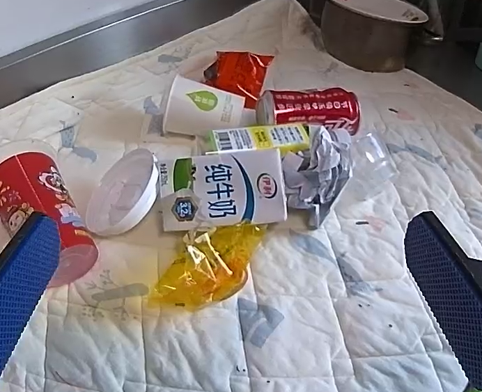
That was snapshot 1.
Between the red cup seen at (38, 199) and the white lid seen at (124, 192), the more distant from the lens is the white lid.
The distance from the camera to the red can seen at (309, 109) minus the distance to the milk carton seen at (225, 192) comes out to 0.09 meters.
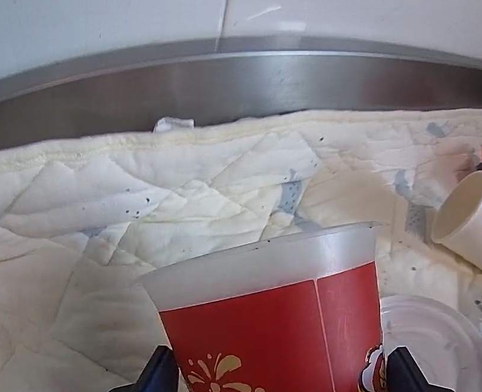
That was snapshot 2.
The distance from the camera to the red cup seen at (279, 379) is 0.08 meters.
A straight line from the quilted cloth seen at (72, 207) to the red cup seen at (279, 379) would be 0.15 meters long.
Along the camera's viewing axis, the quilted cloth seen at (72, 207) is 0.19 meters out.
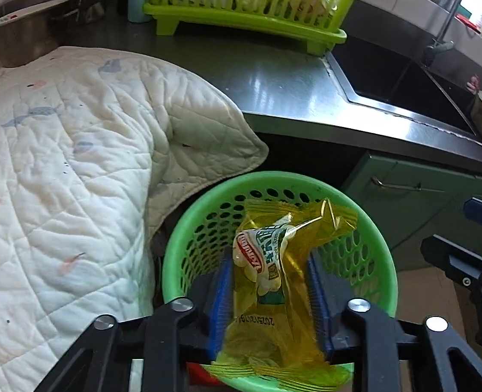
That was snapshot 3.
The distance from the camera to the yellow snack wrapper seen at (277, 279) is 0.10 meters.
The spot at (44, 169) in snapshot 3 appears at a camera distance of 0.21 meters.
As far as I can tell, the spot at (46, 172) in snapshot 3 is 0.20 meters from the camera.
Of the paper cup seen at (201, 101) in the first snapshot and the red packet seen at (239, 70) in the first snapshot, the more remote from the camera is the red packet.
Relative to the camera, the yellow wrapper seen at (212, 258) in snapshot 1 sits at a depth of 0.33 meters.
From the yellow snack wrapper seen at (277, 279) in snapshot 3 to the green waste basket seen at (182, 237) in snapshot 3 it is 0.19 meters.
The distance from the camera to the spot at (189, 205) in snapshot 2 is 0.24 meters.
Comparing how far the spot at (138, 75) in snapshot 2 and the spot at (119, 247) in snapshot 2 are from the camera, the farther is the spot at (119, 247) in snapshot 2.
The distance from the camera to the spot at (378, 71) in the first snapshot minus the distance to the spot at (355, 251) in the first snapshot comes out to 0.24 meters.
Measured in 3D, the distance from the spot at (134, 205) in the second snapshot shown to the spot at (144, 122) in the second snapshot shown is 0.05 meters.
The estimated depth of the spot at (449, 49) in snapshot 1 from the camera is 0.74 meters.
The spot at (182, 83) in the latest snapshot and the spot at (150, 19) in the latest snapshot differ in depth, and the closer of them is the spot at (182, 83) in the latest snapshot.
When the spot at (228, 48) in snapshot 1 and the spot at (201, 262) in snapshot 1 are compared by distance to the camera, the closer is the spot at (201, 262) in snapshot 1.
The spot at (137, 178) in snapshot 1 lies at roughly 0.39 meters from the camera.
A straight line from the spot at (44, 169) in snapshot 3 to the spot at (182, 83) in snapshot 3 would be 0.20 meters long.
